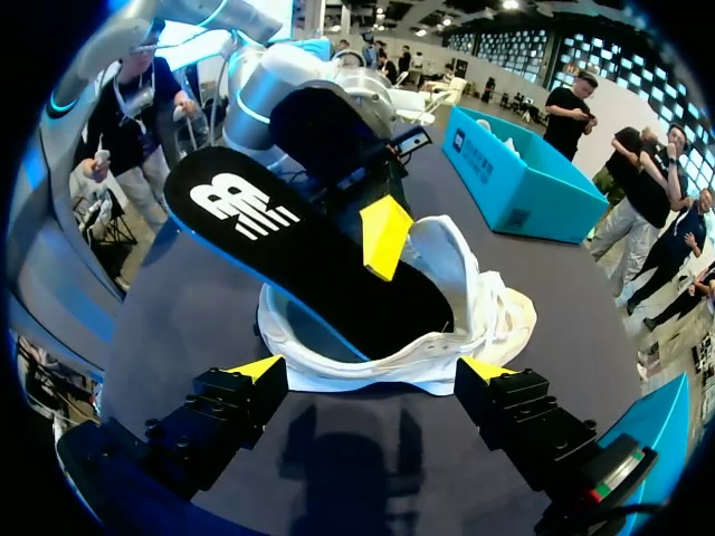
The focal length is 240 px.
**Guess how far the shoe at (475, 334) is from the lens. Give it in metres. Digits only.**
0.162

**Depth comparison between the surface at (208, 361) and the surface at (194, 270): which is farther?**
surface at (194, 270)

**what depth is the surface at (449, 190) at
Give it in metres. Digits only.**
0.448

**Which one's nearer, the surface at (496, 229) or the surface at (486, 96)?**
surface at (496, 229)

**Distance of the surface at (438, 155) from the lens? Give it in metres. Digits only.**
0.556

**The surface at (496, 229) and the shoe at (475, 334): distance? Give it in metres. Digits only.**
0.288

